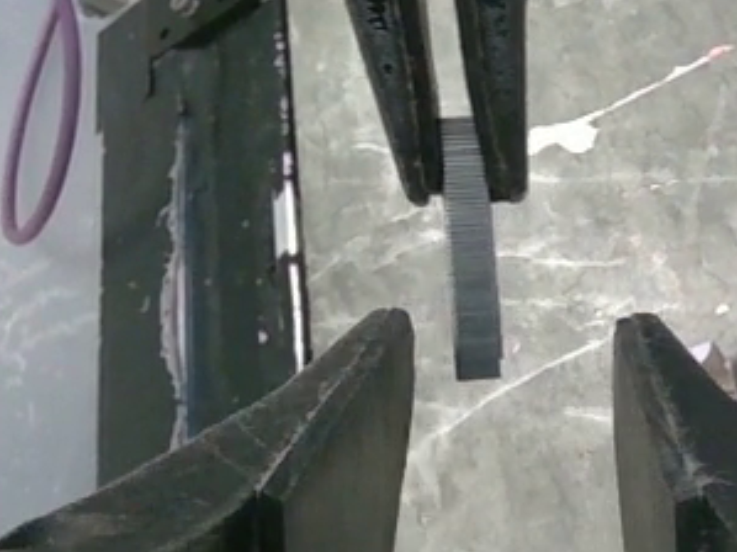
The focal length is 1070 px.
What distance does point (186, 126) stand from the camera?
51.3 cm

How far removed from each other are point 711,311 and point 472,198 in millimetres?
197

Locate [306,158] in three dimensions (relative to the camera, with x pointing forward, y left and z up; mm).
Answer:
(457, 24, 49)

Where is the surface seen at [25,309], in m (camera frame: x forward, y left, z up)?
(0.557, 0.163, -0.015)

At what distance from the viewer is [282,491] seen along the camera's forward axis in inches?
3.47

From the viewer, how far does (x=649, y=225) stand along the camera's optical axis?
0.335 meters

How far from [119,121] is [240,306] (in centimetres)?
14.8

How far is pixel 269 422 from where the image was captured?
105 mm

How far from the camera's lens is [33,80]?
62.1 cm

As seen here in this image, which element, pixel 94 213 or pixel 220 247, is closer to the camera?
pixel 220 247

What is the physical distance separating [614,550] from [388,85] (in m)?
0.223

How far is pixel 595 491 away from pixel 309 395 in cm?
23.1

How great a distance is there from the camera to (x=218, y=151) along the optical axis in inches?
19.46

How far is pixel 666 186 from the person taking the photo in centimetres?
33.4

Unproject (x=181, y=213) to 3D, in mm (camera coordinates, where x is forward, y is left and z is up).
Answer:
(494, 80, 29)

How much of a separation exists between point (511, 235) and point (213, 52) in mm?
211

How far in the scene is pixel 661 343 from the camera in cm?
12.2

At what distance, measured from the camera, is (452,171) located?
0.451ft

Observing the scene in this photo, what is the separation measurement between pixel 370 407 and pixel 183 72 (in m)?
0.428
